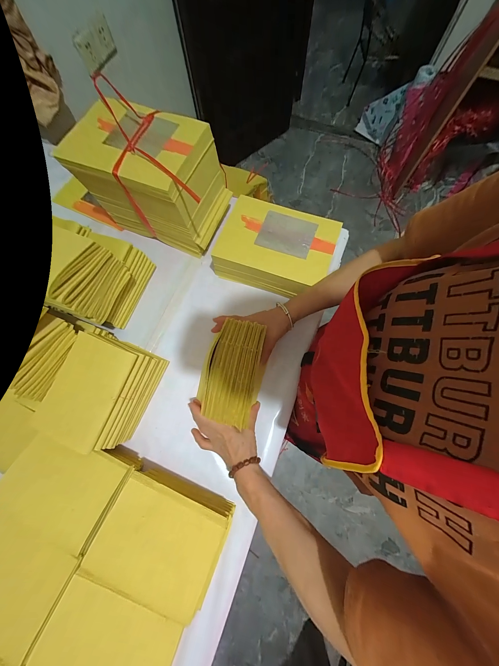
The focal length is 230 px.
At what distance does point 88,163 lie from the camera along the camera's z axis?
0.394 meters

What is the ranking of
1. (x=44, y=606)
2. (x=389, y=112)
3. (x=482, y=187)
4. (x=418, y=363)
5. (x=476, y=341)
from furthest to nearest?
(x=389, y=112)
(x=44, y=606)
(x=482, y=187)
(x=418, y=363)
(x=476, y=341)

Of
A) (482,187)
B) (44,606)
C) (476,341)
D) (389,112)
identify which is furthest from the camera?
(389,112)

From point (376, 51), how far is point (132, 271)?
2.702 metres

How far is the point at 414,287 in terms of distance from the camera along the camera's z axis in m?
0.201

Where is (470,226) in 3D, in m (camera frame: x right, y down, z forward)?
(0.201, -0.096, 0.212)

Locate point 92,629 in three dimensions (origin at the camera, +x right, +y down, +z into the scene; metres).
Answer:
(-0.228, 0.431, 0.340)

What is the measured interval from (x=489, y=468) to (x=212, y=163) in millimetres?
552

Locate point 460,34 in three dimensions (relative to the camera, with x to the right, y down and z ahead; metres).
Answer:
(1.348, -1.905, 1.492)

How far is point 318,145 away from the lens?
6.325ft

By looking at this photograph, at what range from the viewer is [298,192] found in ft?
5.804

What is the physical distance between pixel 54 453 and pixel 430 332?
0.501 meters

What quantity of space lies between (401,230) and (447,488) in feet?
6.203

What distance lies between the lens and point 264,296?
0.522 metres

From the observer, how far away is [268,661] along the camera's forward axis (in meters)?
1.044

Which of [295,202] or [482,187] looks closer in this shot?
[482,187]

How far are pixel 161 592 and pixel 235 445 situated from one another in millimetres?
199

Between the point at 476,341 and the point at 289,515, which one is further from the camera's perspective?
the point at 289,515

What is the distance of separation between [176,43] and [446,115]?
1.585 meters

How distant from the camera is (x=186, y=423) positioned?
466 millimetres

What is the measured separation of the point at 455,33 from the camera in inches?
57.61

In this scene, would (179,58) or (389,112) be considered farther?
(389,112)

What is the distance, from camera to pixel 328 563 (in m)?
0.270
